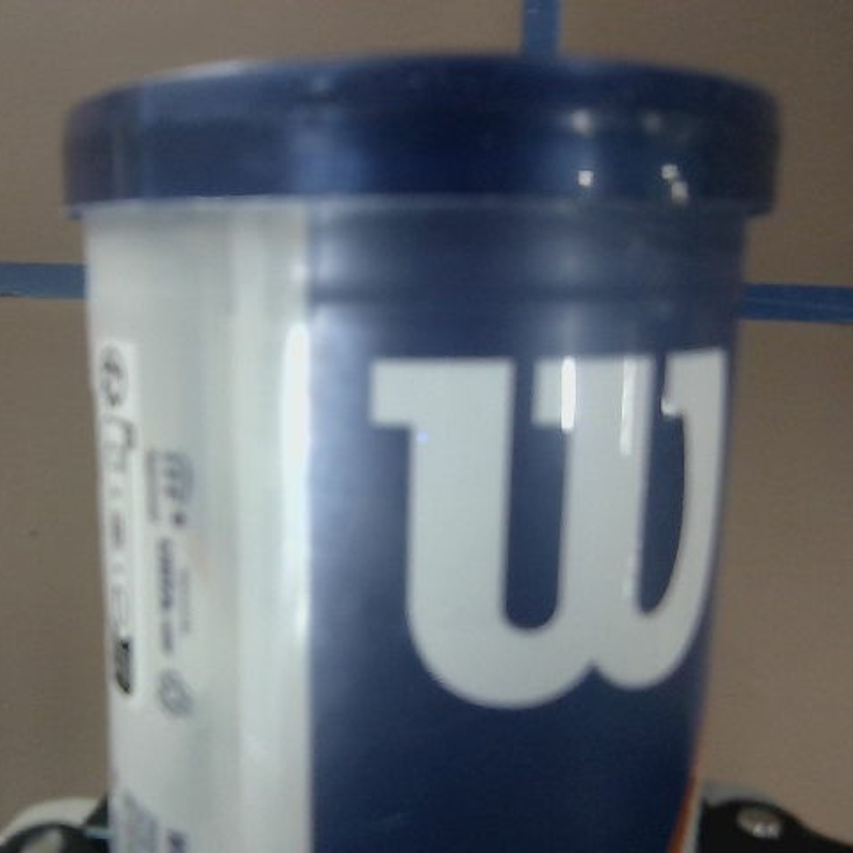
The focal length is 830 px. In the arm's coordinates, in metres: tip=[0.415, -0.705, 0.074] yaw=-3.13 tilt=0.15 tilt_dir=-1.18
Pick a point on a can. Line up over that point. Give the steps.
Can: pixel (414, 301)
Going straight down, the gripper lands at: (378, 645)
Error right in the image: about 0.006 m
Error up in the image: about 0.068 m
Image right, in the arm's axes = (cos(yaw), sin(yaw)) = (cos(-3.13), sin(-3.13)) = (-1.000, -0.012)
Image up, in the arm's axes = (-sin(yaw), cos(yaw)) = (0.012, -1.000)
Move = error right * image right + error up * image up = 0.006 * (-1.000, -0.012) + 0.068 * (0.012, -1.000) = (-0.005, -0.068) m
Target = tip + move = (0.415, -0.705) + (-0.005, -0.068) = (0.410, -0.773) m
Distance to move = sqrt((-0.005)^2 + (-0.068)^2) = 0.068 m
Lined up before the move (within 0.02 m)? 0.068 >= 0.02, so no
